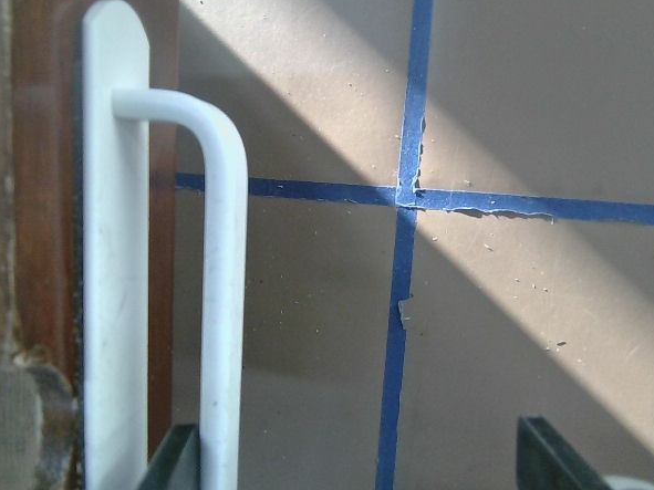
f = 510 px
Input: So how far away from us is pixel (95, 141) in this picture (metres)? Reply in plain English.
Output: The z-distance from the camera to pixel (95, 141) is 0.124 metres.
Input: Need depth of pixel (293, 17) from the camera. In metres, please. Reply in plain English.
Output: The depth of pixel (293, 17) is 0.268 metres.
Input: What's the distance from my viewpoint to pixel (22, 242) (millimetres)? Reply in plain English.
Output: The camera is separated from pixel (22, 242) by 114 millimetres.
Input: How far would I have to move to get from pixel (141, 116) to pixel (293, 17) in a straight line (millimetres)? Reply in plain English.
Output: Pixel (141, 116) and pixel (293, 17) sit about 169 millimetres from each other.
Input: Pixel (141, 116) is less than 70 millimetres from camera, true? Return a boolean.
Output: False
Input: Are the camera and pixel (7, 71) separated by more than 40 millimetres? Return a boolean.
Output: True
